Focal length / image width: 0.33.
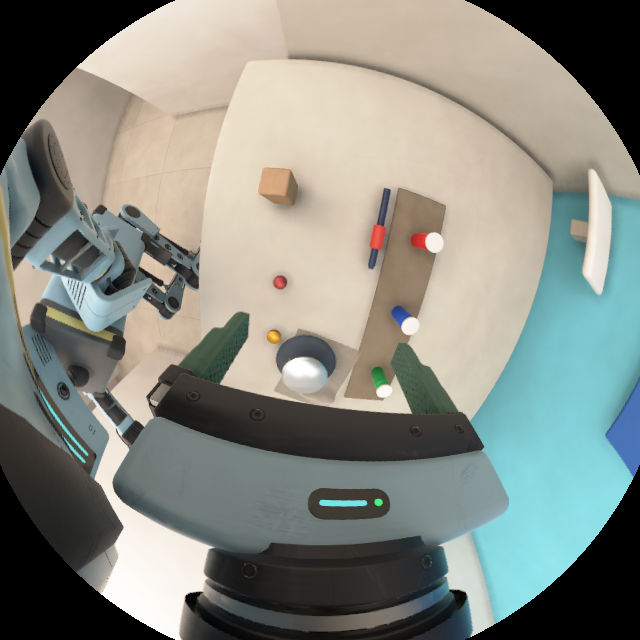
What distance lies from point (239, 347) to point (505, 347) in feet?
2.77

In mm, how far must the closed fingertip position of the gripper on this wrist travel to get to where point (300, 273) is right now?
341

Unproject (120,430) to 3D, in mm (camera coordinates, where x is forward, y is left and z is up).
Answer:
(397, 646, -358)

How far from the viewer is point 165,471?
1.15 inches

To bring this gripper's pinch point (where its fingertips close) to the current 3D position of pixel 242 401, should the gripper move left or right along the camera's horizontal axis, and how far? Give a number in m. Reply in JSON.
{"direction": "left", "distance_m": 0.026}

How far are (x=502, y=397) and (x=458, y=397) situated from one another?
0.30 meters

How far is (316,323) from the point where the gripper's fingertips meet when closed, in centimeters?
36.3

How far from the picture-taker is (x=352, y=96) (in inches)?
11.49

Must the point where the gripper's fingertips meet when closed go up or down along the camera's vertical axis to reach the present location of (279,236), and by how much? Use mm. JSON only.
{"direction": "up", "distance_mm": 198}

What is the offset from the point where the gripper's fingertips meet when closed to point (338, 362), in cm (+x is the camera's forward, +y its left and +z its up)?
(40.3, -4.6, -9.8)

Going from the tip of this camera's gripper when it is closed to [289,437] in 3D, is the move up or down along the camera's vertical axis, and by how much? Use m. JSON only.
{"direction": "down", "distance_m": 0.016}

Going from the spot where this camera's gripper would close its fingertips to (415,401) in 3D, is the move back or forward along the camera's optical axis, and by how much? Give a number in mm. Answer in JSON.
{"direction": "back", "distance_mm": 42}

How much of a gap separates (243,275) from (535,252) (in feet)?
2.99

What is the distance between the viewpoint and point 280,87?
0.28m

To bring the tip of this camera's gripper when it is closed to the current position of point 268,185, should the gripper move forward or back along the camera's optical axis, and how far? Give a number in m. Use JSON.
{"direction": "forward", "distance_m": 0.138}

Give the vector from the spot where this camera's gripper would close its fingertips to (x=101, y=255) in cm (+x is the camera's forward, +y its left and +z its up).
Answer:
(3.1, 32.8, 11.1)

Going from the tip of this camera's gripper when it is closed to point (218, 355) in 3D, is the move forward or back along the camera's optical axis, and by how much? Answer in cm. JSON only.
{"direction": "back", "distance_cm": 5.6}

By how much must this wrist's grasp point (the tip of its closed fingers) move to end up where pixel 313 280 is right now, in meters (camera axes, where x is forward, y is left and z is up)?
(0.322, 0.018, 0.104)

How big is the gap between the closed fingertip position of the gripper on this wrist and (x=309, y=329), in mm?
371

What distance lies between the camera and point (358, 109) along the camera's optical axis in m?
0.31
